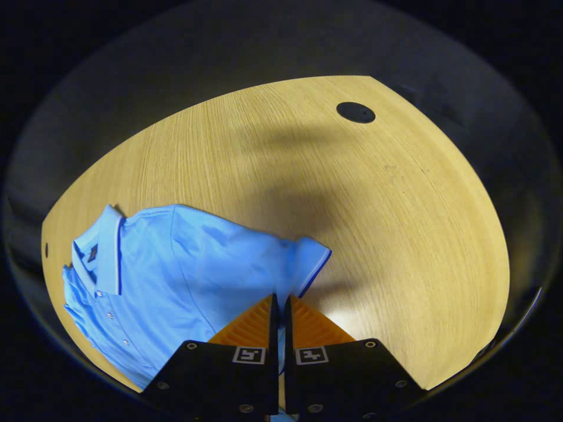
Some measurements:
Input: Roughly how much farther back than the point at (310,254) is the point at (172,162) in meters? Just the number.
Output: 0.059
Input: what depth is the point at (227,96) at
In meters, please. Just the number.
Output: 0.251
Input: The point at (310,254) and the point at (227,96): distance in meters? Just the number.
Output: 0.301
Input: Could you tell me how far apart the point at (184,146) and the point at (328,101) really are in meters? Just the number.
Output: 0.213
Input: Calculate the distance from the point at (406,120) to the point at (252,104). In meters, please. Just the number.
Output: 0.230
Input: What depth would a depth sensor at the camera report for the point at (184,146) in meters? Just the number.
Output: 0.209
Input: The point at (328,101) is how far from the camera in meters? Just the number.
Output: 0.223
